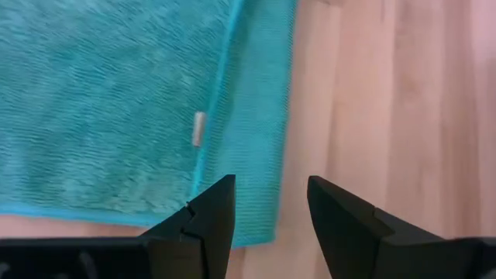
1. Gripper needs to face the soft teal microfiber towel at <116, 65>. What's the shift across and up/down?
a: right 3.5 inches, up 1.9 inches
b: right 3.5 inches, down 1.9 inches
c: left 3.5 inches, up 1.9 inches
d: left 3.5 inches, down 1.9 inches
c
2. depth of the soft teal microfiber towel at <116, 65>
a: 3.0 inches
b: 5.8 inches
b
